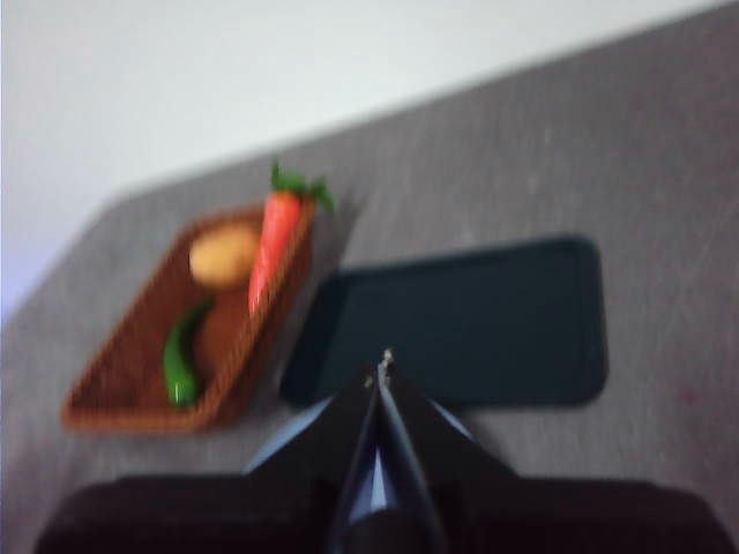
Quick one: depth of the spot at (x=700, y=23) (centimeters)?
57.0 centimeters

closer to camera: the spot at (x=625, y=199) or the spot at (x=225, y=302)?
the spot at (x=625, y=199)

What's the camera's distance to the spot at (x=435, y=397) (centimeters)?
38.9 centimeters

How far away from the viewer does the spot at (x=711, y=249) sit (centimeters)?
38.0 centimeters

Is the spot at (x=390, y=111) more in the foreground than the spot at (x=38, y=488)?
no

